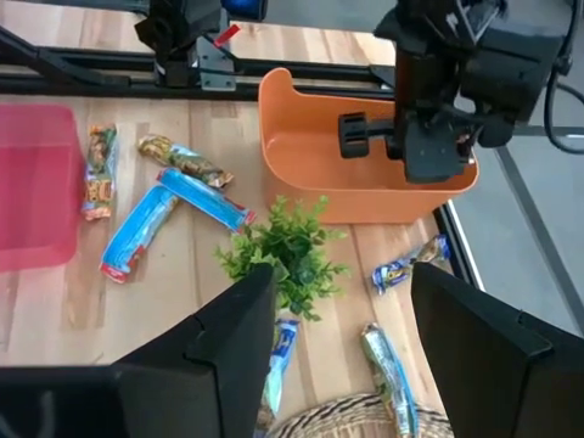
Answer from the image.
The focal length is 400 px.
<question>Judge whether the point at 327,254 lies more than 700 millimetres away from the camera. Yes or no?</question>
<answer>no</answer>
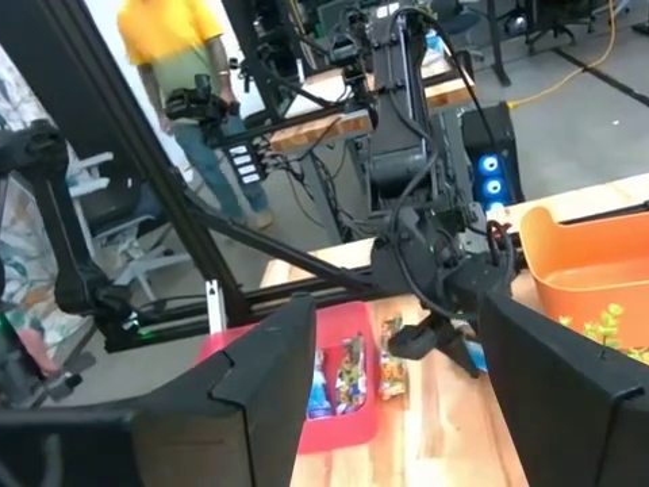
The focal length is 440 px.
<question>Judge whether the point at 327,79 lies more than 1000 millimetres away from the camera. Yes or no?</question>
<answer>yes</answer>
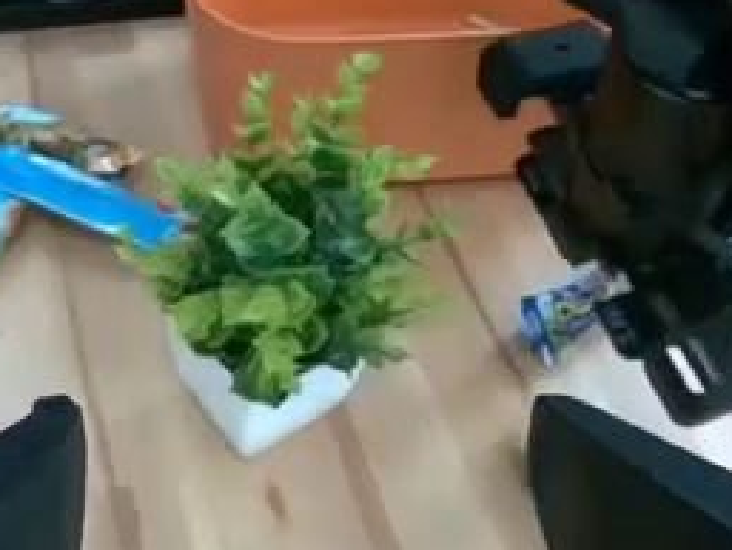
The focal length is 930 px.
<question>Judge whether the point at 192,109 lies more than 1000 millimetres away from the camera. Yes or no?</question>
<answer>no</answer>
